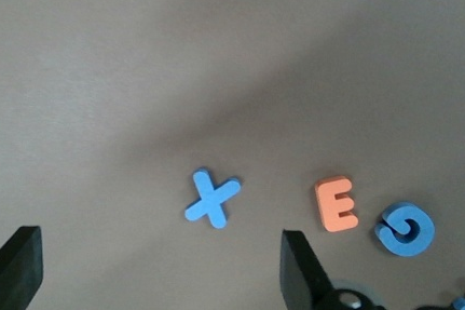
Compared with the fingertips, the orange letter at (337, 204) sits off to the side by 102 mm to the right.
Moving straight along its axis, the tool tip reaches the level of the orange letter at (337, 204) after 90 mm.
